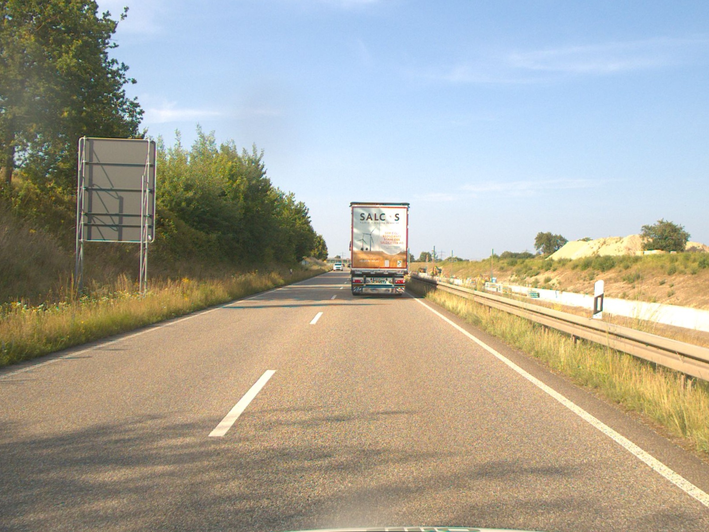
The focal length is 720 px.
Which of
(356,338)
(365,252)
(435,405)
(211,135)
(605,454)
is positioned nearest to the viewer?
(605,454)

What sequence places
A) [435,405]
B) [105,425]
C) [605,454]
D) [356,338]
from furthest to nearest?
[356,338] → [435,405] → [105,425] → [605,454]

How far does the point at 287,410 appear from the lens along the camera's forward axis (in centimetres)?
745

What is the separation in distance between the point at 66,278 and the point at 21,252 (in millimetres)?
1491

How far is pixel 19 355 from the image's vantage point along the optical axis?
11.4 m

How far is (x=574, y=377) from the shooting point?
959cm

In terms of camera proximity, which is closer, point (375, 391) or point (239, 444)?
point (239, 444)

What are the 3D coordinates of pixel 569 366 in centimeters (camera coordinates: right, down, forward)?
(310, 139, 1023)

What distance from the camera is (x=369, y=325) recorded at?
709 inches

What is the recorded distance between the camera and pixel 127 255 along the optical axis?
32.7m

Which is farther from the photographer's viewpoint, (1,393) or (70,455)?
(1,393)

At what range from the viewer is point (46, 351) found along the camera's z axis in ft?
39.8

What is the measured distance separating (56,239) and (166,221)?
13582 mm

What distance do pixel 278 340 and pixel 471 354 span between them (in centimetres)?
405

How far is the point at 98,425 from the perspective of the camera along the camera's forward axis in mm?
6871

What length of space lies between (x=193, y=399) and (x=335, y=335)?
7272 mm

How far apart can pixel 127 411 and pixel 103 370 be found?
3.20 m

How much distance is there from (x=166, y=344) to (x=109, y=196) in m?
10.7

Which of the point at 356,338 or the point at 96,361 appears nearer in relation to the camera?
the point at 96,361

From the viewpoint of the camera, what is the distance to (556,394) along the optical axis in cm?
853

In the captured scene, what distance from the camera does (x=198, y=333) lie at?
16.1m

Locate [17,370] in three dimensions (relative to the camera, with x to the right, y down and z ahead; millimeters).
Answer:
(-4857, 1435, 10552)

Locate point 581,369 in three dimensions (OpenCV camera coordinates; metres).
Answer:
(3.06, 1.33, 9.54)
